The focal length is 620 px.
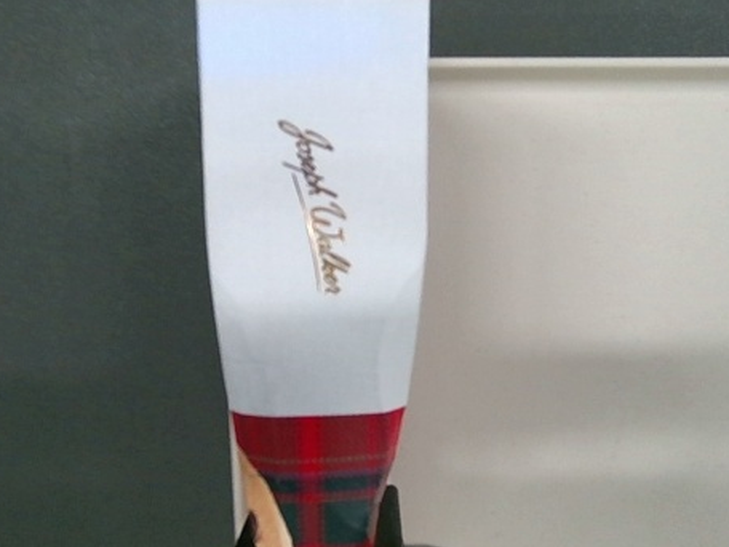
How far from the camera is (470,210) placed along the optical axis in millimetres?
231

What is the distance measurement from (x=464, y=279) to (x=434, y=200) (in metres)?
0.031

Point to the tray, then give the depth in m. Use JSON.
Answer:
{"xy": [651, 368], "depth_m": 0.237}

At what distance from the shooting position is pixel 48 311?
0.234 meters

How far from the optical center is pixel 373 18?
0.100 m

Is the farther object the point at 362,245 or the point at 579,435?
the point at 579,435

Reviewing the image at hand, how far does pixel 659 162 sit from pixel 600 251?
3.9 cm

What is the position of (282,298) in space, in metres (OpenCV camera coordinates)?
(-0.014, 0.004, 0.104)

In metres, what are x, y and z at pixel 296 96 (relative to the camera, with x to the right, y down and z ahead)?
(-0.011, -0.028, 0.100)

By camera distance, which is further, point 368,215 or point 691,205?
point 691,205

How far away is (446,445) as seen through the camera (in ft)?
0.784

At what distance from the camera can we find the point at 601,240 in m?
0.233

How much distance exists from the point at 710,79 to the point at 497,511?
181 mm

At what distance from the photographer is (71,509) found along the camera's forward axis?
0.241m

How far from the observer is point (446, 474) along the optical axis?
0.788ft

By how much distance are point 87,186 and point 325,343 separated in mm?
162

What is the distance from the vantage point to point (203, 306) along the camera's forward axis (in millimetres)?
234
